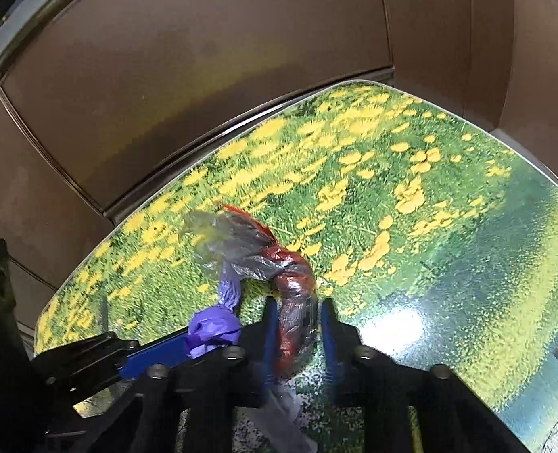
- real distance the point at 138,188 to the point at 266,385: 14.7 inches
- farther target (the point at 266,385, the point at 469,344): The point at 469,344
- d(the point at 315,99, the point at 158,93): 8.1 inches
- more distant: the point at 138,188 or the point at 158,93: The point at 138,188
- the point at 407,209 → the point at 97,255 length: 12.3 inches
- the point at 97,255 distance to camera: 9.3 inches
